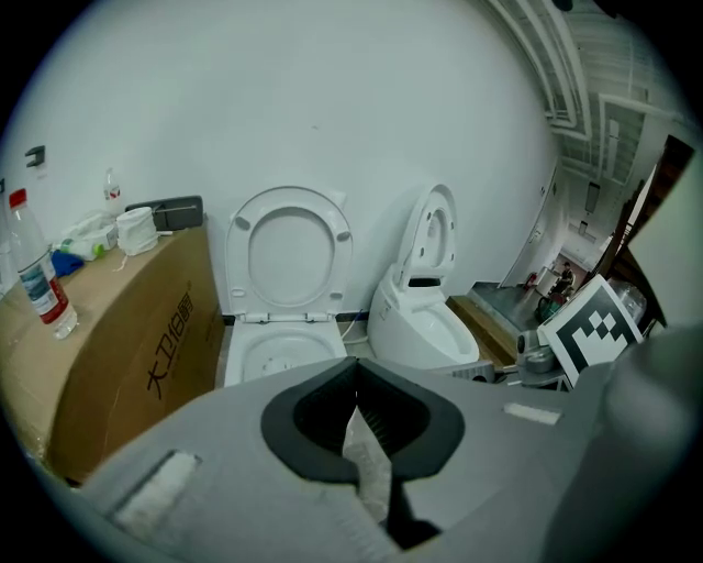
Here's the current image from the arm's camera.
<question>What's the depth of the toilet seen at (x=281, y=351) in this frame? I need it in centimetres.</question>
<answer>Approximately 54.1 centimetres.</answer>
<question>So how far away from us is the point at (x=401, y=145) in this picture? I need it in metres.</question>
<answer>It's about 0.623 metres away.</answer>
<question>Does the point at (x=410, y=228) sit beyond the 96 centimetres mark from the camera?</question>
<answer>No.</answer>
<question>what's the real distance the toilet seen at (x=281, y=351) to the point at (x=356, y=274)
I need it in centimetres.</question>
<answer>57.2 centimetres or so.</answer>
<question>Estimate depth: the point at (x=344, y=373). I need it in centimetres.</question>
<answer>Roughly 8.8 centimetres.</answer>
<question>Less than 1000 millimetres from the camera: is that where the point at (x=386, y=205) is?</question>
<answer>Yes.</answer>
